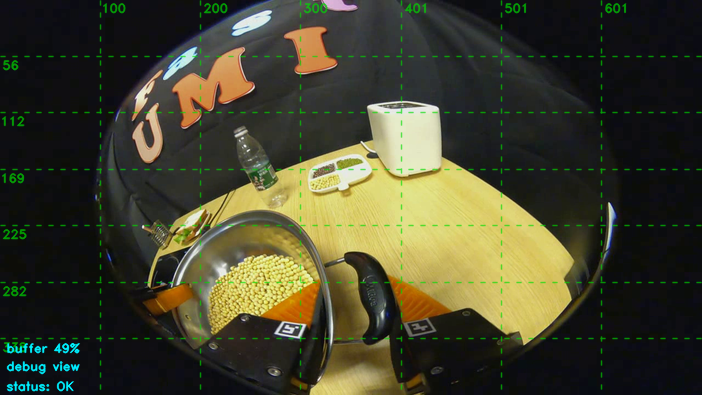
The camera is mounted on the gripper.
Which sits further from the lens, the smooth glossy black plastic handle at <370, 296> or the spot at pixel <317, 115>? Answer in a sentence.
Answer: The spot at pixel <317, 115> is the farther one.
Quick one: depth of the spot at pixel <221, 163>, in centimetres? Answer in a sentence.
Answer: It's about 53.4 centimeters away.
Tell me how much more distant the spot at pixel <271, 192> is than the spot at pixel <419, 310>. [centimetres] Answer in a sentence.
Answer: The spot at pixel <271, 192> sits 29.0 centimeters further back.
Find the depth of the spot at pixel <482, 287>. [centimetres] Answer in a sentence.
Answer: It's about 13.9 centimeters away.
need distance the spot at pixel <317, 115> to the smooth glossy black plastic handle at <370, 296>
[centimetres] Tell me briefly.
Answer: About 64.8 centimeters apart.
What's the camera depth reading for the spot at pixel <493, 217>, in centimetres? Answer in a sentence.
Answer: The spot at pixel <493, 217> sits about 21.5 centimeters away.
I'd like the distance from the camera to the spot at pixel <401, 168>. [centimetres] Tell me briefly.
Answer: 32.9 centimeters or so.
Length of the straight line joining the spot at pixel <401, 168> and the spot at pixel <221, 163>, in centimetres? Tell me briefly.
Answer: 65.3 centimeters or so.
